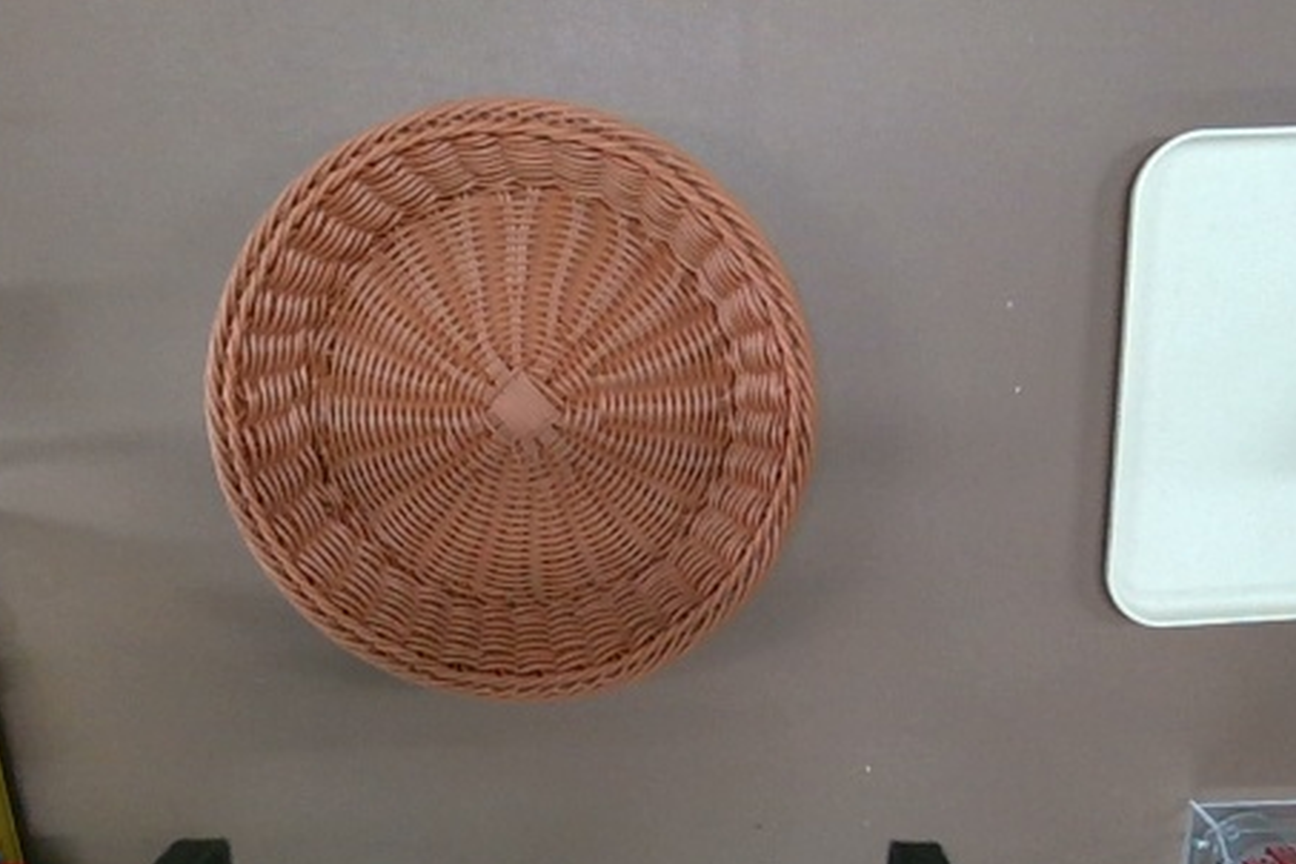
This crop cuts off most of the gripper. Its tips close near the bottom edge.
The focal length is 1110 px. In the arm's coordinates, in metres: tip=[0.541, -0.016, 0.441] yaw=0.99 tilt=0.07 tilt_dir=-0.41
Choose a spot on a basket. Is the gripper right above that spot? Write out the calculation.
Basket: pixel (513, 373)
Going straight down, the gripper lands at: (614, 416)
Offset right in the picture ~ -0.052 m
Offset up in the picture ~ 0.023 m
Picture right, in the arm's axes = (cos(yaw), sin(yaw)) = (cos(0.99), sin(0.99)) = (0.549, 0.836)
Picture up, in the arm's axes = (-sin(yaw), cos(yaw)) = (-0.836, 0.549)
Move = offset right * picture right + offset up * picture up = -0.052 * (0.549, 0.836) + 0.023 * (-0.836, 0.549) = (-0.048, -0.031) m
New position = tip + move = (0.541, -0.016) + (-0.048, -0.031) = (0.493, -0.047) m
Length of the move = sqrt((-0.048)**2 + (-0.031)**2) = 0.057 m
Lined up (within 0.02 m)? 0.057 >= 0.02, so no
